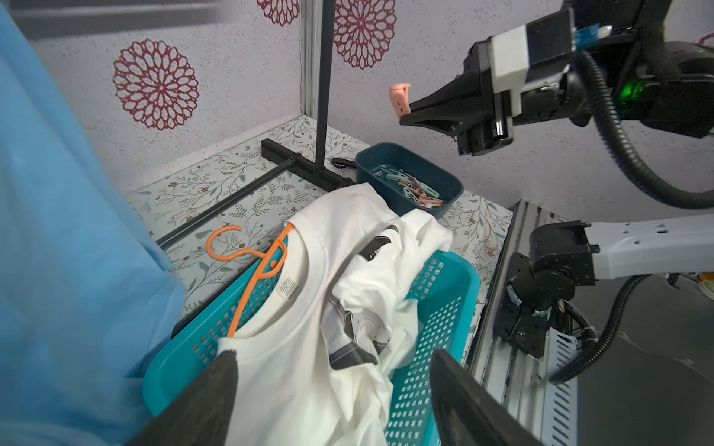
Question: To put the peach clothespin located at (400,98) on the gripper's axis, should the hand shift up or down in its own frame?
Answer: Up

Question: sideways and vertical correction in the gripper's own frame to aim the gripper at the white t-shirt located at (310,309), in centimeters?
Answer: 3 centimeters left; 12 centimeters down

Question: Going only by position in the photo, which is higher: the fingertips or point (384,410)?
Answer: The fingertips

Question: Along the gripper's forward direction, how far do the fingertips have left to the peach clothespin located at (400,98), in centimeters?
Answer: ~20 centimeters

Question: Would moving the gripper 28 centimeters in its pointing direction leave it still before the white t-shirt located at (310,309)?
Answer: Nope

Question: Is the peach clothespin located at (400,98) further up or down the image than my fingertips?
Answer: Up

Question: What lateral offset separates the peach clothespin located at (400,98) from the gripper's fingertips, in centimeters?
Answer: 6 centimeters right

